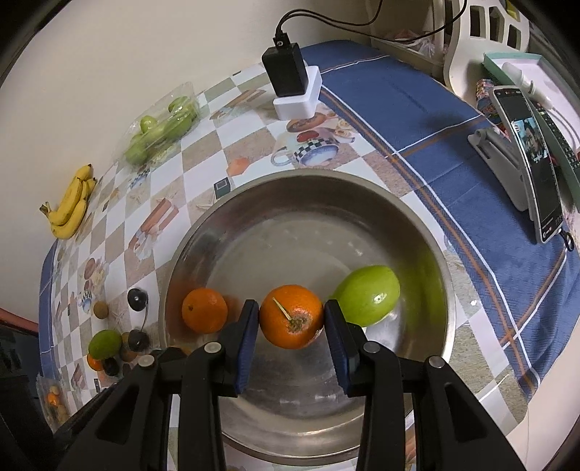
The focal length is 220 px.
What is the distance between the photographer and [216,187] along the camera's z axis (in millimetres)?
250

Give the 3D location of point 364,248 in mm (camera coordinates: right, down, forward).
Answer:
(63, -1, 176)

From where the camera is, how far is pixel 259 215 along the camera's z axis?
20.5 centimetres

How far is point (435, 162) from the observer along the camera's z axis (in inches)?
7.28

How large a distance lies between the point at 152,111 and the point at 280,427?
21.85 inches

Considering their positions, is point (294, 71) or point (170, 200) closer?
point (294, 71)

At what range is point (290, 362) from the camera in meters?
0.164

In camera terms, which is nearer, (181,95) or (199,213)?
(199,213)

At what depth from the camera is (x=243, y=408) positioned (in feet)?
0.500

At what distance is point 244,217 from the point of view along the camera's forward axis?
0.204m

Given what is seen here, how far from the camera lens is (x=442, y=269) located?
4.91 inches

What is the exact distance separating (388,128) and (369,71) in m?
0.168

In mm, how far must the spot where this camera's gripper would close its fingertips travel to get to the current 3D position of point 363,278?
52

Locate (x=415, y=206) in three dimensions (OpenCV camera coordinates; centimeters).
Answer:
(11.6, -3.9, 17.7)

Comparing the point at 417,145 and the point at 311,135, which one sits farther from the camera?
the point at 311,135

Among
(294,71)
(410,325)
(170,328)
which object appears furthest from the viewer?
(294,71)

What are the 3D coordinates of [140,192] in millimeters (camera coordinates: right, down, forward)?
(-250, -96, 305)

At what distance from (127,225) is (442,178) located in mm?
430

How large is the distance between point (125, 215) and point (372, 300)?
0.379 m

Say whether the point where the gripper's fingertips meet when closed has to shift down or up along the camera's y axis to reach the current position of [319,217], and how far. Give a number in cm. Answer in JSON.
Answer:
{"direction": "up", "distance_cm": 6.5}

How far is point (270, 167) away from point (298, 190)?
6.7 centimetres

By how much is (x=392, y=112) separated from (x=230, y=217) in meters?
0.239

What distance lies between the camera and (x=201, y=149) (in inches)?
11.46

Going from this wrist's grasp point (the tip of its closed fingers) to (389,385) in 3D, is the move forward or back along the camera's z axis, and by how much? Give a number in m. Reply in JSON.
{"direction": "back", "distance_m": 0.072}

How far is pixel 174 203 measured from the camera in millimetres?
265

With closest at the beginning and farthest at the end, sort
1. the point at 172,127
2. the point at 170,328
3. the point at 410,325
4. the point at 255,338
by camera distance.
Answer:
the point at 255,338 < the point at 410,325 < the point at 170,328 < the point at 172,127

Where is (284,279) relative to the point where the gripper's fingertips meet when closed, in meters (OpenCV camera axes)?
(-0.005, -0.011, 0.060)
